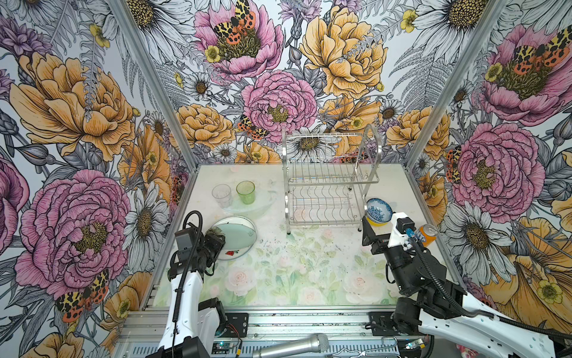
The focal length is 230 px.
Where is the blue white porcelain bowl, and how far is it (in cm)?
(378, 210), 100.6 cm
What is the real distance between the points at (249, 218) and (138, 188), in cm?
43.4
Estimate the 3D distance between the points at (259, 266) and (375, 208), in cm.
55.6
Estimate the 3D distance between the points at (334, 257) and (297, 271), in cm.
16.2
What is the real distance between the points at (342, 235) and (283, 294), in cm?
34.7
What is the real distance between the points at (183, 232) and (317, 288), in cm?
51.1
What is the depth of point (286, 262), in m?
0.90
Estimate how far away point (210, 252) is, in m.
0.73
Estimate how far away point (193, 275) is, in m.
0.56
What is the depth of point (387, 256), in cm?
58.7
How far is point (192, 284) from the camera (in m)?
0.54
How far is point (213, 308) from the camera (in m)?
0.65
